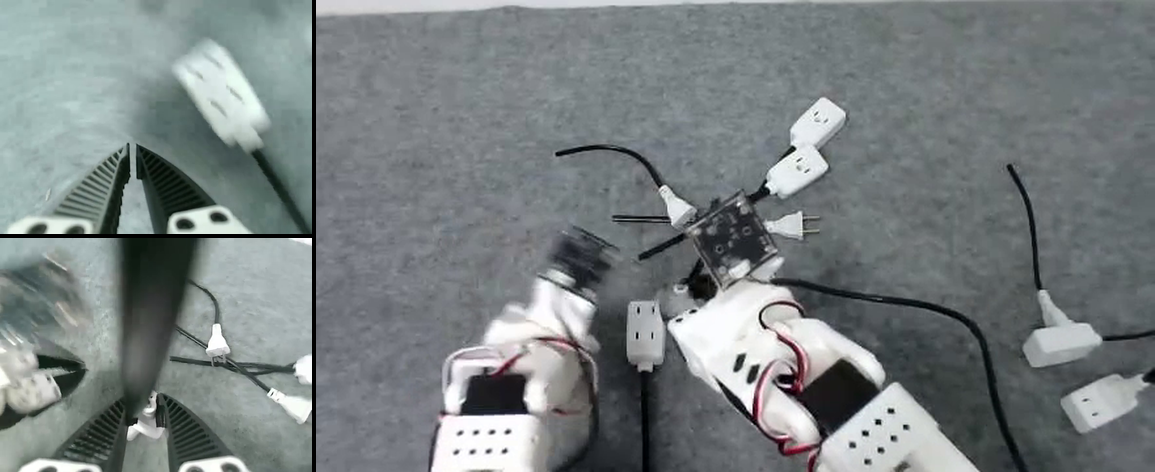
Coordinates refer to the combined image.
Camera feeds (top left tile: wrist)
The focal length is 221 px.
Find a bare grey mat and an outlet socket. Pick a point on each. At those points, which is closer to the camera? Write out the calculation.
Bare grey mat: pixel (64, 83), depth ≈ 15.3 cm
Outlet socket: pixel (220, 93), depth ≈ 11.1 cm
Compare the depths: 11.1 < 15.3
Answer: outlet socket
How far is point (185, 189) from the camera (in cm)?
9.0
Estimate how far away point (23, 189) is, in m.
0.163
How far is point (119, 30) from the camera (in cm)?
13.9
